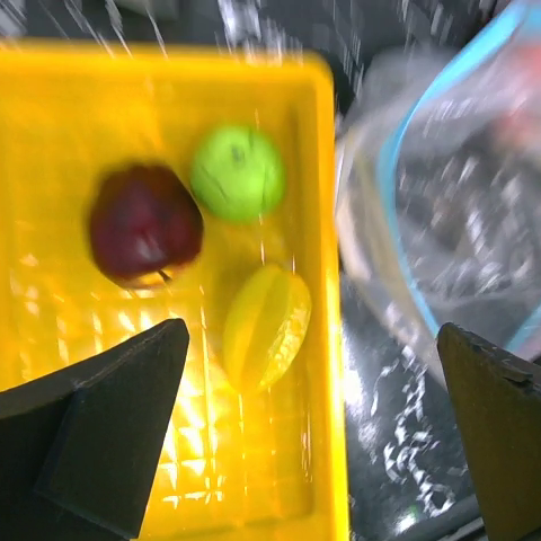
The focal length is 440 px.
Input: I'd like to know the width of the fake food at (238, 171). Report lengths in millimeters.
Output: 63
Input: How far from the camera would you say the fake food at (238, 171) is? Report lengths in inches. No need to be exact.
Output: 11
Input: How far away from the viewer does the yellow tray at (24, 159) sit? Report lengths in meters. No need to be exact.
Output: 0.32
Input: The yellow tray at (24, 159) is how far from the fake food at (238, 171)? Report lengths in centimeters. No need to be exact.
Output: 16
